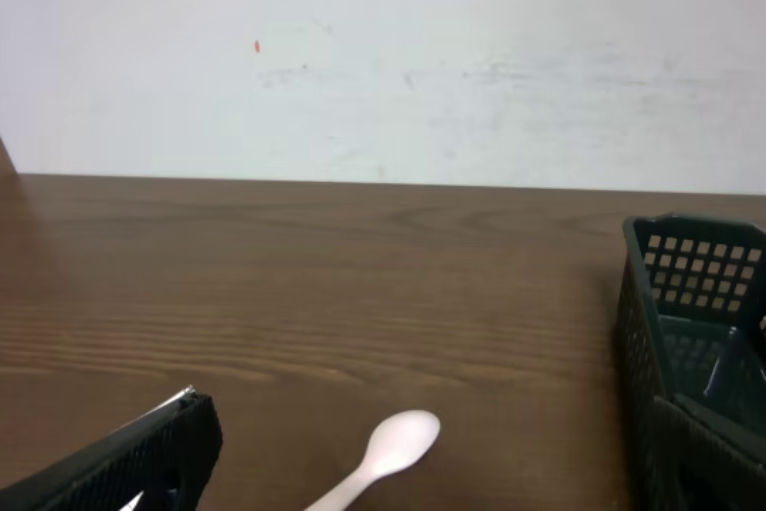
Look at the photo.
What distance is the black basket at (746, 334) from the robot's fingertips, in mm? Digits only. 359
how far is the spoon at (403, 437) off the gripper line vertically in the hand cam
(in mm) 146 down
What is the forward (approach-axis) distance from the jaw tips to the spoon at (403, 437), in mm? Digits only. 128
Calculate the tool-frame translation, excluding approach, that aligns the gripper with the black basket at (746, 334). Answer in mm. 247 right / 138 down
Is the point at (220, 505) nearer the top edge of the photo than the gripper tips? no
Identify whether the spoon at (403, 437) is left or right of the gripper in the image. left
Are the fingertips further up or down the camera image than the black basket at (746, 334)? down
